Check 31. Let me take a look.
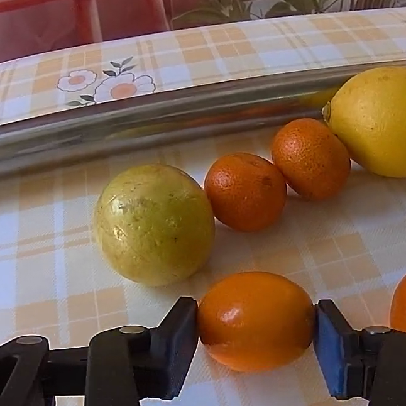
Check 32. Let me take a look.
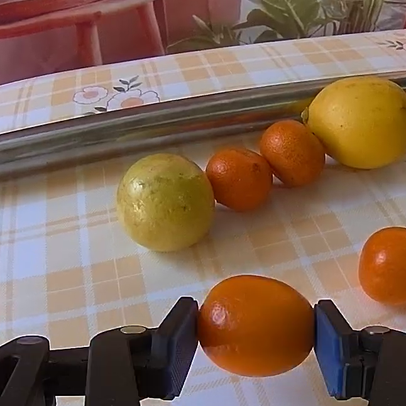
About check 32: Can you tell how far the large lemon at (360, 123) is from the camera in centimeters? 24.7
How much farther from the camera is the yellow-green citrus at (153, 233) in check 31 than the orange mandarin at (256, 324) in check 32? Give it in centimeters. 3.2
